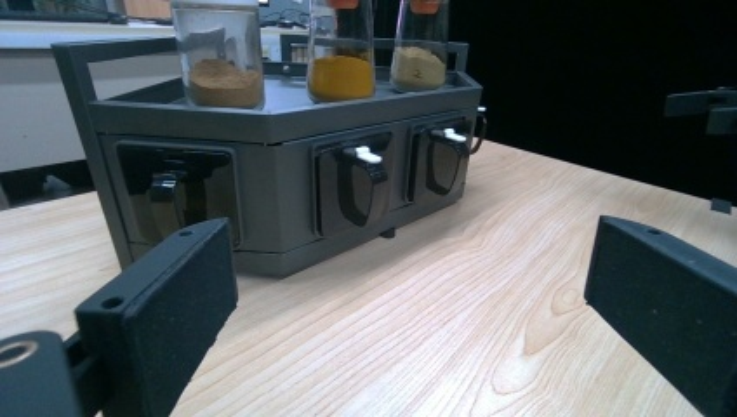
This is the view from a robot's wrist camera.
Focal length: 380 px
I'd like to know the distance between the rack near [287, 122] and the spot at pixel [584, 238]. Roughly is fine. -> My estimate is 39 cm.
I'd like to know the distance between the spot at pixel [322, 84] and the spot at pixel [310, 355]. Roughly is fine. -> My estimate is 26 cm.
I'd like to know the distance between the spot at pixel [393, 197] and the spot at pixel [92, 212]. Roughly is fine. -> My estimate is 38 cm.
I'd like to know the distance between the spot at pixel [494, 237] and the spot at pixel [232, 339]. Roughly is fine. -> My estimate is 32 cm.
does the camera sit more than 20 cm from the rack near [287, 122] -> Yes
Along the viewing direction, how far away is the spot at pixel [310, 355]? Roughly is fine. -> That's 28 cm.
